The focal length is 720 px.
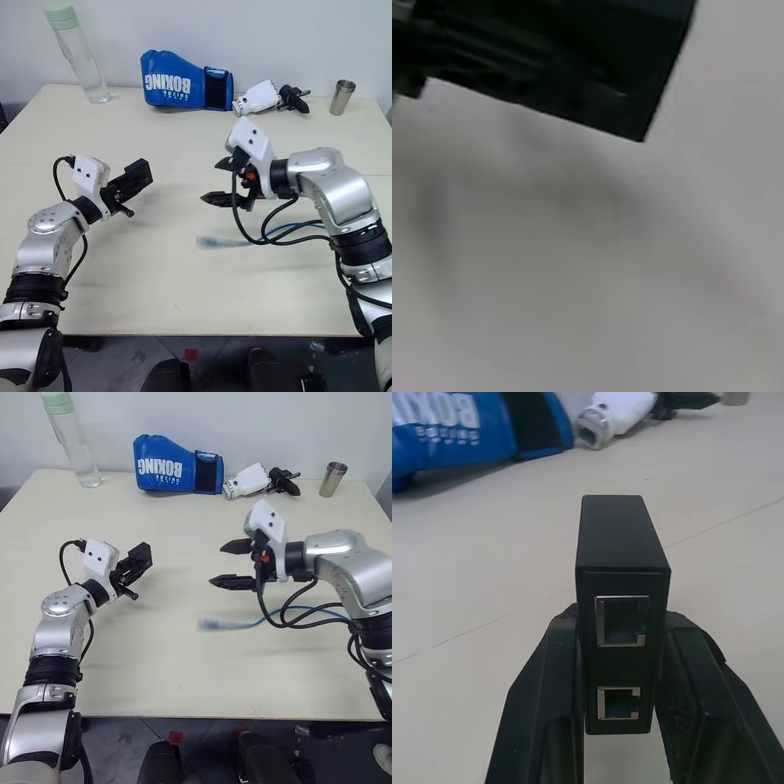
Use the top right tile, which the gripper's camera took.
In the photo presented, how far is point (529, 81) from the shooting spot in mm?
247

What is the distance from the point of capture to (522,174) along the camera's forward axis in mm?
320

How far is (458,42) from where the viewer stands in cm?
24.3

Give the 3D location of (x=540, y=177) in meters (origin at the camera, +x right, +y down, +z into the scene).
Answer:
(-0.021, -0.008, 0.321)

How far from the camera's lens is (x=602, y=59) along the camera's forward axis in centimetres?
25.0

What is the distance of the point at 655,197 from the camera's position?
322mm

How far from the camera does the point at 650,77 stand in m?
0.252

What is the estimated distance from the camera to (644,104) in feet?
0.847

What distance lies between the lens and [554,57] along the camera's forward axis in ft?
0.805

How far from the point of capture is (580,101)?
25.4 centimetres

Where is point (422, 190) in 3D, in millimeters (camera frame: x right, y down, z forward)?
(-71, -2, 307)
